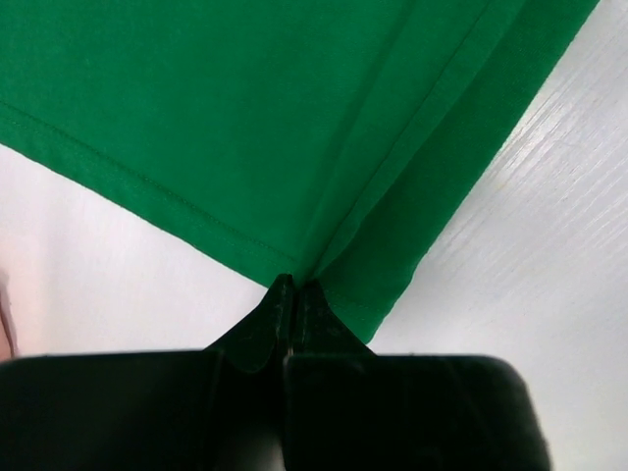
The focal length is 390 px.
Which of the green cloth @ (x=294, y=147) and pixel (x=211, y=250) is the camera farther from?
pixel (x=211, y=250)
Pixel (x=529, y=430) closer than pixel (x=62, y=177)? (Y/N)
Y
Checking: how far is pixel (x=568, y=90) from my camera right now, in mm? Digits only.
114
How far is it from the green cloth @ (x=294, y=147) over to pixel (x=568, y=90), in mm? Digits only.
91
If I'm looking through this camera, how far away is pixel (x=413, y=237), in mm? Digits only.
148
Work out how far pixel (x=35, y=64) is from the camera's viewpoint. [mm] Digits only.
155
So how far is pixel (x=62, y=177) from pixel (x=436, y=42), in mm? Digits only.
175
